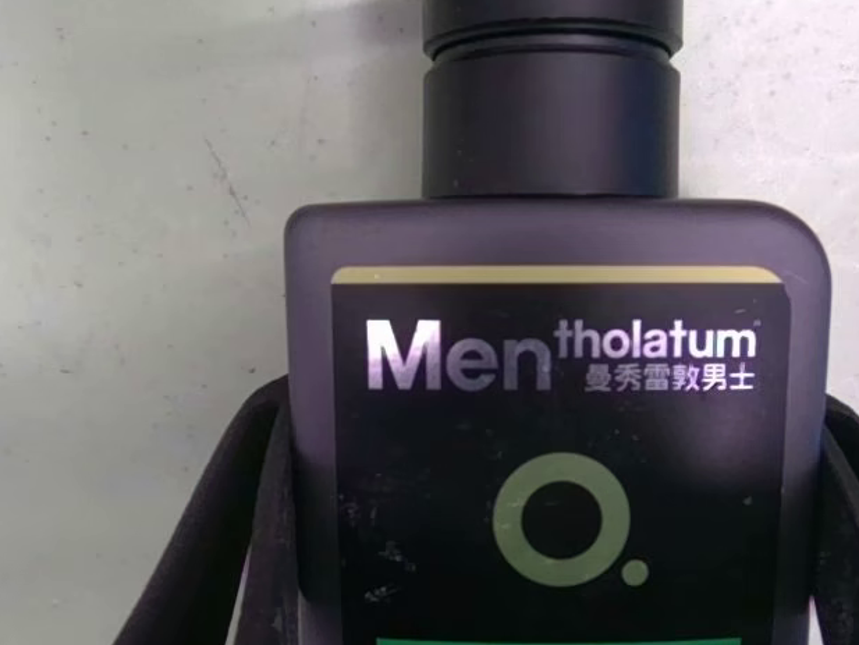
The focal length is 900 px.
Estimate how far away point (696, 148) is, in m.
0.132
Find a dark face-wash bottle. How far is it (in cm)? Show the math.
Position in the image: (558, 322)
Endpoints: (294, 419), (822, 419)
Apparent size = 822 - 294 = 528 px
Real size ~ 6.4 cm
Depth = focal length * real size / apparent size = 900 * 6.4 / 528 = 10.9 cm
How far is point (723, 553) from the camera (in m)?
0.110
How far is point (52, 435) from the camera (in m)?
0.140
